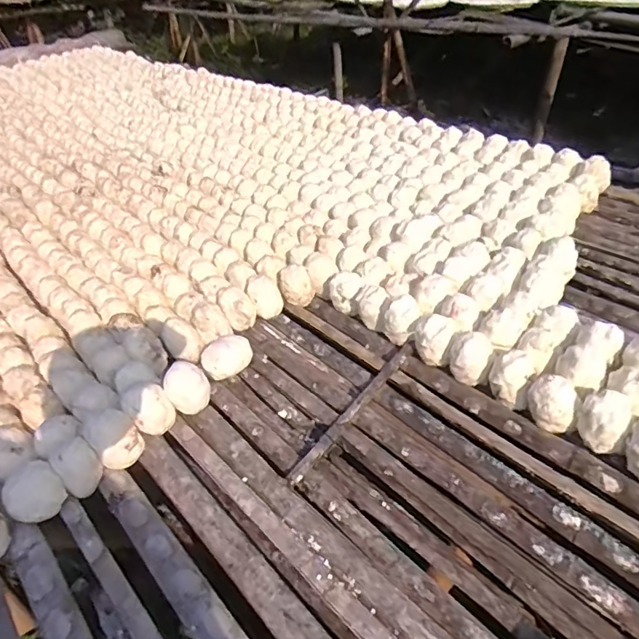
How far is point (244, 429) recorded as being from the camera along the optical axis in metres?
0.929

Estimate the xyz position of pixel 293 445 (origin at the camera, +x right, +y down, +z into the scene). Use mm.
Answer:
(-46, 227, 897)

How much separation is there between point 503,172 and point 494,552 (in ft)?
3.794

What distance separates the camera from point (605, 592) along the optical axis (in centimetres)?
64.8

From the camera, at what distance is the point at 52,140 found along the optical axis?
210.6 cm

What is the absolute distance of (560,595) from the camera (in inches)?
25.23

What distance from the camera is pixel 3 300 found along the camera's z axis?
1179mm

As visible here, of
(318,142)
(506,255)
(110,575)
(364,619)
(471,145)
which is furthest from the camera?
(318,142)

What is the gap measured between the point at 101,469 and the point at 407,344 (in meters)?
0.617

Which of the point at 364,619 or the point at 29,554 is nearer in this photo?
the point at 364,619

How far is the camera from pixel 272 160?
1739 mm

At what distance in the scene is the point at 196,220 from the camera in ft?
4.737

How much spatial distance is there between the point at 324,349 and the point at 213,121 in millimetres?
1467

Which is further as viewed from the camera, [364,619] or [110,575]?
[110,575]

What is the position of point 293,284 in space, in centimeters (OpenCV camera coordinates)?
(-6.1, -8.2, 118.4)

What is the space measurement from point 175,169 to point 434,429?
1.355 meters

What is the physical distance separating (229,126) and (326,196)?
85.5cm

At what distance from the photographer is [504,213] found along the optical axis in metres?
1.290

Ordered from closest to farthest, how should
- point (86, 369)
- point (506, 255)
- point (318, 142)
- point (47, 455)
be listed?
point (47, 455) < point (86, 369) < point (506, 255) < point (318, 142)

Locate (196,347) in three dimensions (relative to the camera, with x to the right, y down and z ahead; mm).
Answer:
(-261, 60, 1060)

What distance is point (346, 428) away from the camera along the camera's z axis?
0.898m

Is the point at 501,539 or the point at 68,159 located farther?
the point at 68,159

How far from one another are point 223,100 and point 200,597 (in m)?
2.260
